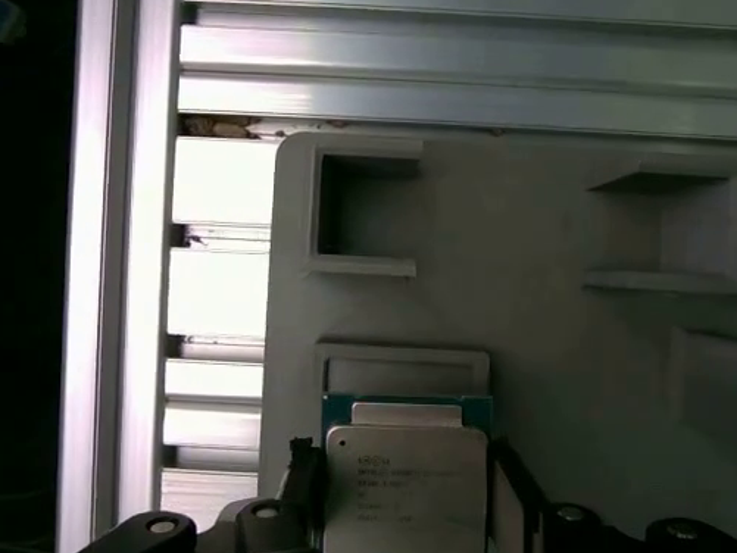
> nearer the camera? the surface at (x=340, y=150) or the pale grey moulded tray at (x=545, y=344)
surface at (x=340, y=150)
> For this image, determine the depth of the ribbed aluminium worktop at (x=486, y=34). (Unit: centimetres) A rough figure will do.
21
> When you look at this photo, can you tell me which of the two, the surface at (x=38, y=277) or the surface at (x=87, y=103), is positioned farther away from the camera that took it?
surface at (x=38, y=277)
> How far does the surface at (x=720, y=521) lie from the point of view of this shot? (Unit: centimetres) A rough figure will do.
20
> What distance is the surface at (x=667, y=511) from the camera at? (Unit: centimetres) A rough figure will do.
20
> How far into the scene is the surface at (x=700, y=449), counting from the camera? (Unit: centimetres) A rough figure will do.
20
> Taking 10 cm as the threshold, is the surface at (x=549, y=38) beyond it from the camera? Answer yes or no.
Yes
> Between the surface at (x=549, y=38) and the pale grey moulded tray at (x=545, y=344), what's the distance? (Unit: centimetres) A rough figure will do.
11
